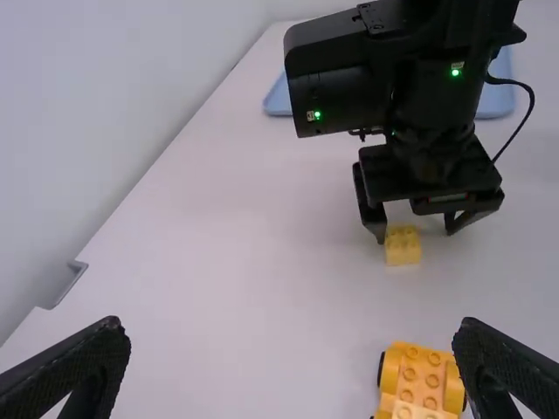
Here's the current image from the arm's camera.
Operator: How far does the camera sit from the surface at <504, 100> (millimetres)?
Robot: roughly 464 millimetres
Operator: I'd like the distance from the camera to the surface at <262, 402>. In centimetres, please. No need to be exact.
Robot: roughly 28 centimetres
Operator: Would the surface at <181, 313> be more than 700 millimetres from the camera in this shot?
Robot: no
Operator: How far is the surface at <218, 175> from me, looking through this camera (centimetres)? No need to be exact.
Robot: roughly 49 centimetres
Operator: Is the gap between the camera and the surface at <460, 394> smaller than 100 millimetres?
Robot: no
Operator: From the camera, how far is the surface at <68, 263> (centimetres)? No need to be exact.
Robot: roughly 44 centimetres
